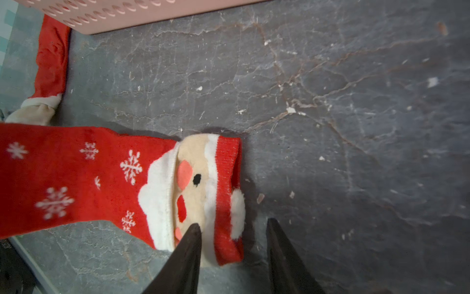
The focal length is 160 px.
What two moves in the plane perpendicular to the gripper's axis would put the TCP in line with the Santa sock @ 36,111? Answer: The in-plane displacement from the gripper axis to the Santa sock @ 36,111 amounts to 24.7 centimeters left and 2.8 centimeters up.
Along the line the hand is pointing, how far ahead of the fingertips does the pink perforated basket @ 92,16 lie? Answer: The along-axis distance from the fingertips to the pink perforated basket @ 92,16 works out to 14.2 centimeters.
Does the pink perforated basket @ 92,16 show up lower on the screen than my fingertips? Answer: No.
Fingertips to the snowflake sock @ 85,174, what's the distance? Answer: The gap from the gripper tips to the snowflake sock @ 85,174 is around 14.1 centimeters.
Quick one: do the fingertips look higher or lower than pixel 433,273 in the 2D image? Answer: The fingertips are higher in the 2D image.
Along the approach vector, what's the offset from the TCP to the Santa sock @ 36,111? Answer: The along-axis distance from the fingertips to the Santa sock @ 36,111 works out to 13.6 centimeters.
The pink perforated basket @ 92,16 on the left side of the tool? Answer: yes
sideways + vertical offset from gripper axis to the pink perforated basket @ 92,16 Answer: To center the pink perforated basket @ 92,16 on the tool axis, the gripper moves 14.6 centimeters left and 12.1 centimeters up.
